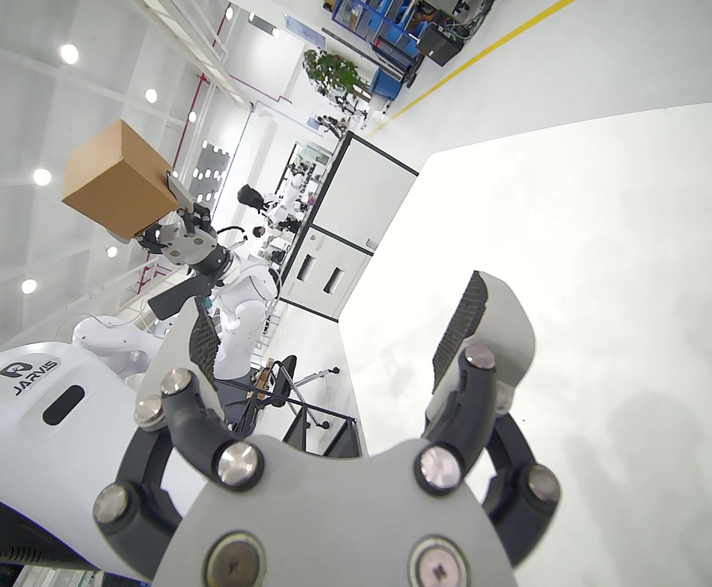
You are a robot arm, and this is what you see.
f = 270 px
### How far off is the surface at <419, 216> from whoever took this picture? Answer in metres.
0.663 metres

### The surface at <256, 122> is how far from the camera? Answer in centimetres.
535.8 centimetres

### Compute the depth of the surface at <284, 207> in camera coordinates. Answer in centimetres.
205.1 centimetres

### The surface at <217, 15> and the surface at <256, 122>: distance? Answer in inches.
68.1 inches

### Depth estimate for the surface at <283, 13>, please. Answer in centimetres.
350.7 centimetres

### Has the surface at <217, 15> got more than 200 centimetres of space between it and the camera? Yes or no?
Yes

